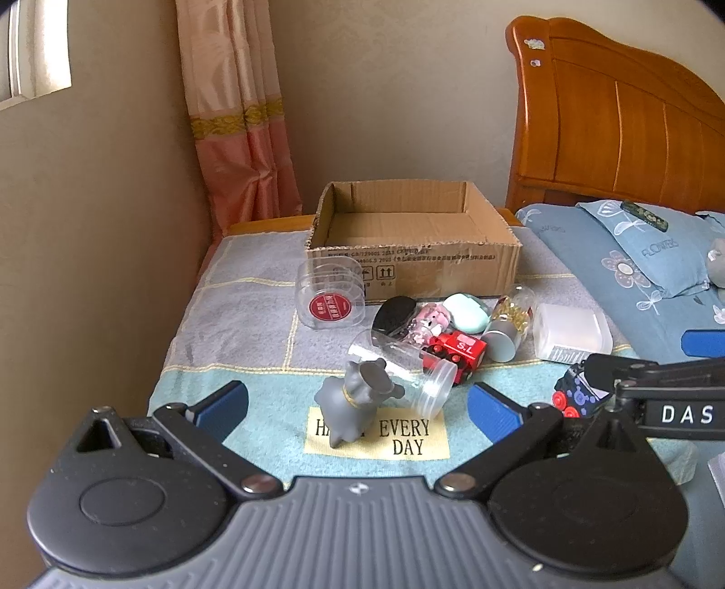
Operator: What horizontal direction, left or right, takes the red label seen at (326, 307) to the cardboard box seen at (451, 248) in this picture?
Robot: right
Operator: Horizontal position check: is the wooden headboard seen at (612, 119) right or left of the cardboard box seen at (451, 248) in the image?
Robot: right
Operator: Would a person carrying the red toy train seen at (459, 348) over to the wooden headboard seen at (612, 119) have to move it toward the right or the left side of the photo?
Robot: right
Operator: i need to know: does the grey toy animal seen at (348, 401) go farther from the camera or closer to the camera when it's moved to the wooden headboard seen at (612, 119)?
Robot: farther
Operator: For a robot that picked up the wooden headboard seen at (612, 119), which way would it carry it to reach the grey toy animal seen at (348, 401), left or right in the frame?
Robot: left
